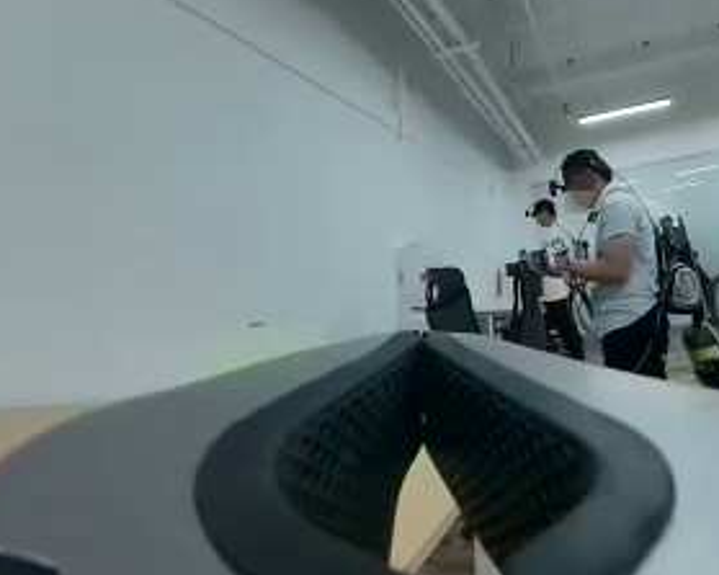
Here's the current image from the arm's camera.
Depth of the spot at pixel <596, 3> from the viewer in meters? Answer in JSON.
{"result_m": 3.01}
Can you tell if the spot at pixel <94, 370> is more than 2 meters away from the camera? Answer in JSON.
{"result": false}
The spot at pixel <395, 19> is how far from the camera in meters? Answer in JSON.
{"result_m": 2.81}
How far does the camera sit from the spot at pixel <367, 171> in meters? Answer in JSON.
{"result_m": 2.42}
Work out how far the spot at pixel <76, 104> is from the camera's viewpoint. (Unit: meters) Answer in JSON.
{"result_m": 1.00}
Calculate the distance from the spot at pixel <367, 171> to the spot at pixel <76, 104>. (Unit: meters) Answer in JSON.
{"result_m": 1.72}
